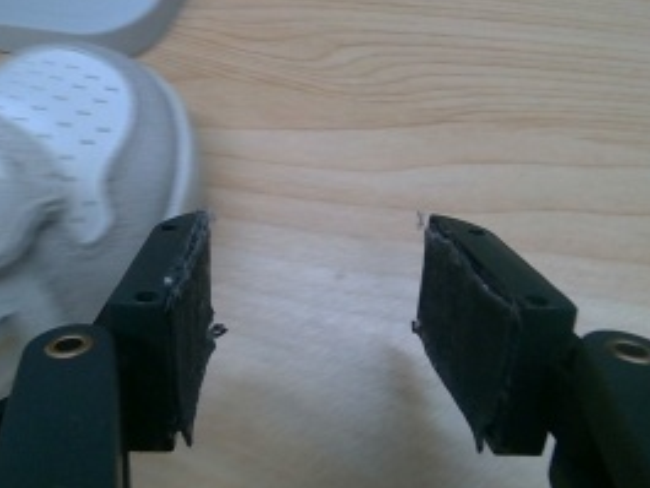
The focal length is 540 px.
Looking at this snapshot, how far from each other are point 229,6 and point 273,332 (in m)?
0.131

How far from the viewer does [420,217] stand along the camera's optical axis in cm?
14.5

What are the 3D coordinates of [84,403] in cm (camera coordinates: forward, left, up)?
(5.4, 2.5, -1.7)

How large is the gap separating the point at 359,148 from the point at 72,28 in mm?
105

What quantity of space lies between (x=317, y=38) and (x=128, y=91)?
8.5 cm

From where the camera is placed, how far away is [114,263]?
93mm

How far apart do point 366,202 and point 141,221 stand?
0.224 feet

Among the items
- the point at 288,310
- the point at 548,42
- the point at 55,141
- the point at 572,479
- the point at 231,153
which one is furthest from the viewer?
the point at 548,42

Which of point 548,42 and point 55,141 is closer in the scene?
point 55,141

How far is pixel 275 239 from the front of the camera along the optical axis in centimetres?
14.1

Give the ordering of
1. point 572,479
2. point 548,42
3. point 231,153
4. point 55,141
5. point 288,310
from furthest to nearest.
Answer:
point 548,42 → point 231,153 → point 288,310 → point 55,141 → point 572,479

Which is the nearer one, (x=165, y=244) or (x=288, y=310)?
(x=165, y=244)

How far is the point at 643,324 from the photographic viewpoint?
5.11 inches

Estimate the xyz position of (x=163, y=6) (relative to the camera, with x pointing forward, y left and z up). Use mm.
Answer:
(180, 57, 83)

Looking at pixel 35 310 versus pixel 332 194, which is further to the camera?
pixel 332 194

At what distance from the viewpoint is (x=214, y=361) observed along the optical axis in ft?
0.402

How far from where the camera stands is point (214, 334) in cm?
12.2

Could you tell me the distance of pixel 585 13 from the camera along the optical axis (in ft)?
0.625

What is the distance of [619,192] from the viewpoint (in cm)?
15.0

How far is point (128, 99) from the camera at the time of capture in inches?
4.72

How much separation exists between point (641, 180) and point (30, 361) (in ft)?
0.507

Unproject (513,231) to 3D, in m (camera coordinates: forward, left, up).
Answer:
(0.143, -0.048, 0.003)

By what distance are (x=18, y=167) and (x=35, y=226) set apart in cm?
1.2
